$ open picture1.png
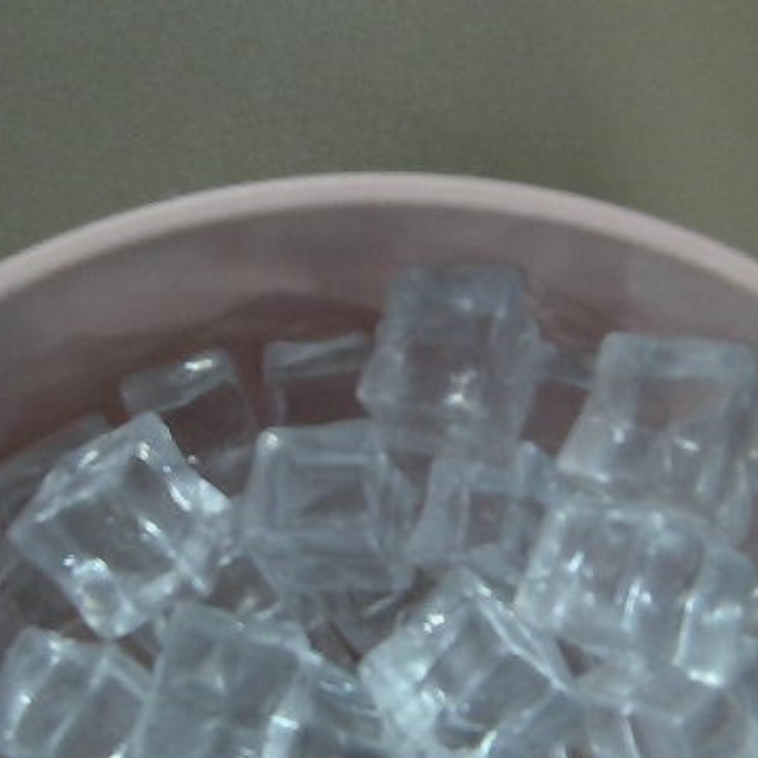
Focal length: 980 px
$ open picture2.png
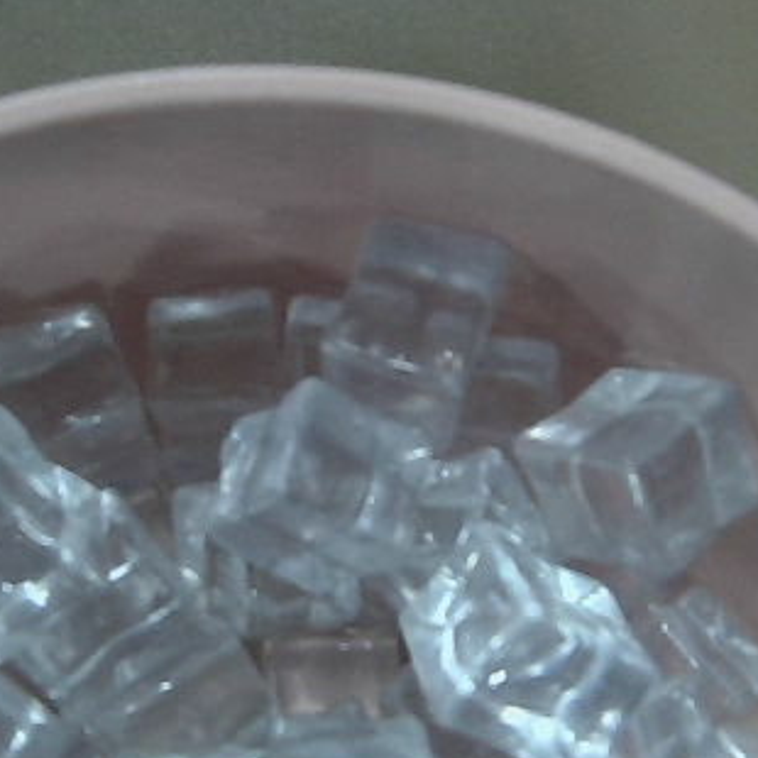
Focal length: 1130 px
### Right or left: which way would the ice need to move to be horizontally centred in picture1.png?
right

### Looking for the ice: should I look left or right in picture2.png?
right

